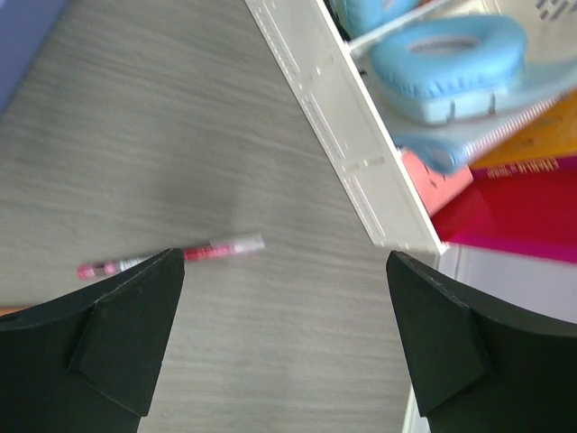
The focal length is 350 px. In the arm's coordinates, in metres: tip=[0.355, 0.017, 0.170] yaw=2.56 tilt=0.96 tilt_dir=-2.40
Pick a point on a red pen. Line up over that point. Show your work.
Red pen: pixel (233, 245)
Going straight down, the gripper lands at: (224, 244)
Offset right in the image ≈ 0.008 m
Offset up in the image ≈ -0.001 m
Image right, in the arm's axes = (cos(yaw), sin(yaw)) = (cos(2.56), sin(2.56)) = (-0.836, 0.549)
Image up, in the arm's axes = (-sin(yaw), cos(yaw)) = (-0.549, -0.836)
Move = offset right × image right + offset up × image up = 0.008 × (-0.836, 0.549) + (-0.001) × (-0.549, -0.836) = (-0.006, 0.005) m
Goal = tip + move = (0.355, 0.017) + (-0.006, 0.005) = (0.349, 0.022) m
Distance to move = √((-0.006)² + 0.005²) = 0.008 m
Lined up already (within 0.02 m)? 0.008 < 0.02, so yes
